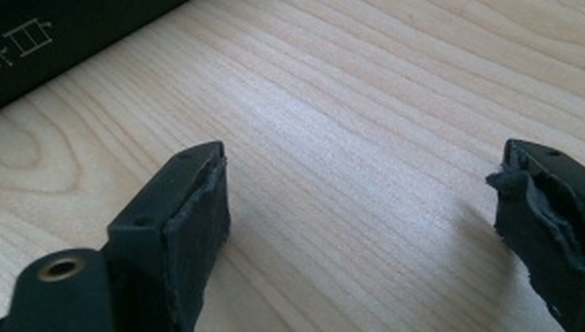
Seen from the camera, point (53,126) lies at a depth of 12.3 centimetres.
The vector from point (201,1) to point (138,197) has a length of 9.4 centimetres.
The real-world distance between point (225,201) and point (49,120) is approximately 6.2 centimetres.
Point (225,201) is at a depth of 9.6 centimetres.
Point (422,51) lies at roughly 13.1 centimetres from the camera.
